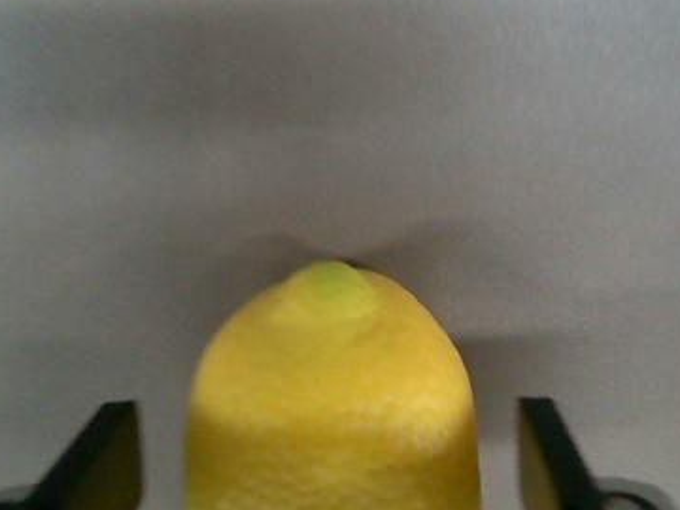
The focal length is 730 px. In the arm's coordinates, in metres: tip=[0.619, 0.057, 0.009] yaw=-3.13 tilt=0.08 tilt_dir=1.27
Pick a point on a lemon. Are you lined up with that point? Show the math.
Lemon: at (337, 482)
Where the gripper would land: (328, 420)
Gap right in the picture ≈ 0.004 m
Gap up in the picture ≈ 0.011 m (measured parallel to the ground, though from here the point appears below the landing spot)
Picture right, in the arm's axes = (cos(yaw), sin(yaw)) = (cos(-3.13), sin(-3.13)) = (-1.000, -0.012)
Picture up, in the arm's axes = (-sin(yaw), cos(yaw)) = (0.012, -1.000)
Move = gap right · picture right + gap up · picture up = 0.004 · (-1.000, -0.012) + 0.011 · (0.012, -1.000) = (-0.004, -0.011) m
Target = tip + move = (0.619, 0.057) + (-0.004, -0.011) = (0.615, 0.046) m
Distance to move = √((-0.004)² + (-0.011)²) = 0.012 m
Lined up (within 0.02 m)? 0.012 < 0.02, so yes
